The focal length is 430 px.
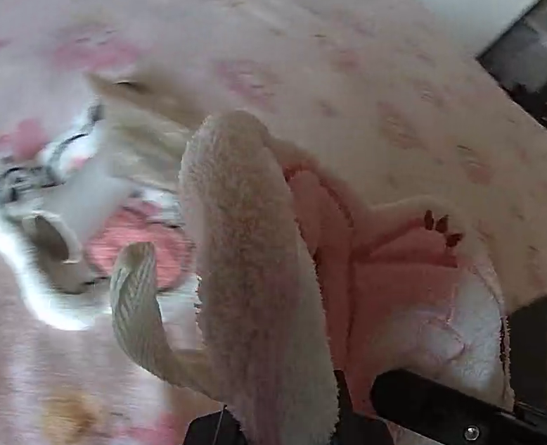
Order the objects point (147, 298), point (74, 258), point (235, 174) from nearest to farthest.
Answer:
point (235, 174), point (147, 298), point (74, 258)

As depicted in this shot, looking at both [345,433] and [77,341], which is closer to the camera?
[345,433]

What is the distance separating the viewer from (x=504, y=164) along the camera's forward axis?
0.73 m

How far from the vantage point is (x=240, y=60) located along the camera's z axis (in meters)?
0.47

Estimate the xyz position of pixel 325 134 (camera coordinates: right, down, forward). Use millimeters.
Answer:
(58, -100, 479)

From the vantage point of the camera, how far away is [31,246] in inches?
9.35

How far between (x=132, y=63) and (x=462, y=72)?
0.85m

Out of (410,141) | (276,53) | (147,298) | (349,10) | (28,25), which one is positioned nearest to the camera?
(147,298)

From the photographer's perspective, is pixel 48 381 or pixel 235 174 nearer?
pixel 235 174

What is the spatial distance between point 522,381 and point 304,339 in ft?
1.18

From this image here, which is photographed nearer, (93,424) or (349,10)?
(93,424)

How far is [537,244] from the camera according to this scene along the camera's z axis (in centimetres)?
64.0

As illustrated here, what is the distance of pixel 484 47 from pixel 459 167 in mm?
1505

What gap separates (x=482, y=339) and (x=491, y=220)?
515 millimetres

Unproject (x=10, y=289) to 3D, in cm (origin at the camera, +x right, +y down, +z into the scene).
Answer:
(-15.8, 3.6, 22.2)

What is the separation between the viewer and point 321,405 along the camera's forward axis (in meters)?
0.09

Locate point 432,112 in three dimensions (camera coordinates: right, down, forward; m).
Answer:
(0.263, -0.189, 0.675)

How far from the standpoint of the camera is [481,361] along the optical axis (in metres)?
0.14

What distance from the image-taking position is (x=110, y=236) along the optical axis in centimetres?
28.1

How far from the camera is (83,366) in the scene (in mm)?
226

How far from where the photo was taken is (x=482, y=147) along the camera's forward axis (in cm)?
70.8

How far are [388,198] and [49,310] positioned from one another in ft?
1.21

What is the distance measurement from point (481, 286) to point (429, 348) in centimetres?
3.0
